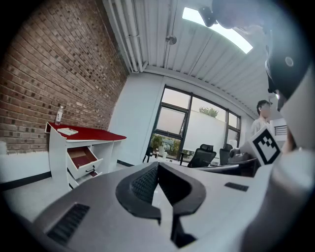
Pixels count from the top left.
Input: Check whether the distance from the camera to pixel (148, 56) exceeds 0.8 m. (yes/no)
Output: yes
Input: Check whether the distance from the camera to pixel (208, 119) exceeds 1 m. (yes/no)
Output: yes
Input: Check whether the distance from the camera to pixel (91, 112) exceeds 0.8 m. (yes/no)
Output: yes
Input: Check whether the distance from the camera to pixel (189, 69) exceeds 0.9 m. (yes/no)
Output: yes
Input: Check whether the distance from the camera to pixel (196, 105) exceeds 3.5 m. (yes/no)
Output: no
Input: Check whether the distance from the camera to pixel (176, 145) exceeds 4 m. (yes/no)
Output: no
